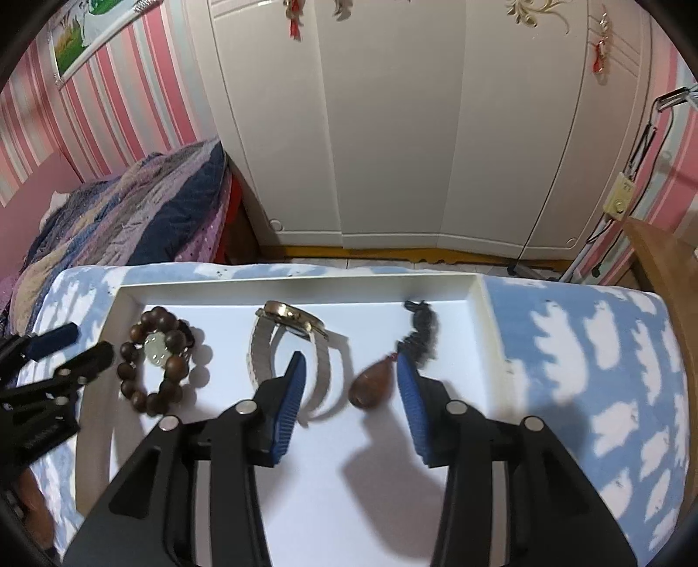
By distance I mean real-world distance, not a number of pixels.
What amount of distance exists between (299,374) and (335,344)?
8.4cm

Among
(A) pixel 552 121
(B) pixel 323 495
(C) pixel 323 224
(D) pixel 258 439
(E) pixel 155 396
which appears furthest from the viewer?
(C) pixel 323 224

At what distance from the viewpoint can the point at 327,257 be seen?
3.912 ft

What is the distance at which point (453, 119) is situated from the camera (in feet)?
2.125

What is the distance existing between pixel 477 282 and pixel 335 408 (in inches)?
5.17

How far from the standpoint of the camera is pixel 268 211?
1.021 m

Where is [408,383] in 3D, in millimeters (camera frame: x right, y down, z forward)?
(23, 38, 100)

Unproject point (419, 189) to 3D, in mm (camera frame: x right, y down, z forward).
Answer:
(246, -339, 878)

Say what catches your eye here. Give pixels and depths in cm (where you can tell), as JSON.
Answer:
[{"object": "shallow white tray", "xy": [488, 314], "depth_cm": 16.2}, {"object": "watch", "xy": [288, 345]}, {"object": "dark cord", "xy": [421, 333]}, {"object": "blue-and-white cloth", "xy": [601, 349]}, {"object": "brown teardrop pendant", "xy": [371, 383], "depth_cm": 16.3}]

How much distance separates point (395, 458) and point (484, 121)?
2.835 ft

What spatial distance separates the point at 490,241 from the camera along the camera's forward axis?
1008 mm

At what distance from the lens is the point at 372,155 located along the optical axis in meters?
0.793

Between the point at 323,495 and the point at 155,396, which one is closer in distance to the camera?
the point at 323,495

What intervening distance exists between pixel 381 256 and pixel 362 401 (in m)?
1.034

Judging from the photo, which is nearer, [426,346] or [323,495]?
[323,495]

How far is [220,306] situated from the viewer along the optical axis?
0.698 ft

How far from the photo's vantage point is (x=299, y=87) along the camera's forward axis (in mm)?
616

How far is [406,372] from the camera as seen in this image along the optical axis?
0.106m
